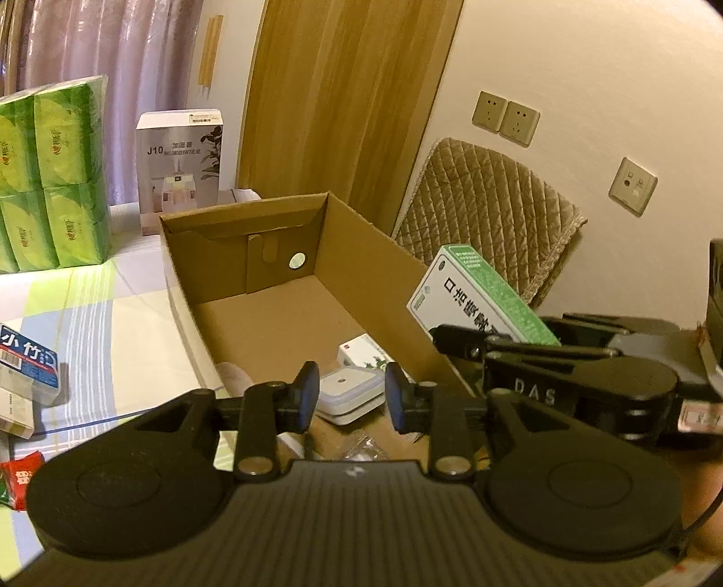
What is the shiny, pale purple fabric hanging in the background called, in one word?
Curtain

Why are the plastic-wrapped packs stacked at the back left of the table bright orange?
They're green, not orange.

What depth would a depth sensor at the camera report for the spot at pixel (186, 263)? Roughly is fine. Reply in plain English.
34 centimeters from the camera.

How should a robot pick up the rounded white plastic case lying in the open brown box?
Reach in from above and grip its opposite sides gently, keeping clear of the box walls.

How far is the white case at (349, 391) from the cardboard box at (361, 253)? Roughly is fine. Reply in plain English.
Estimated: 17 centimeters.

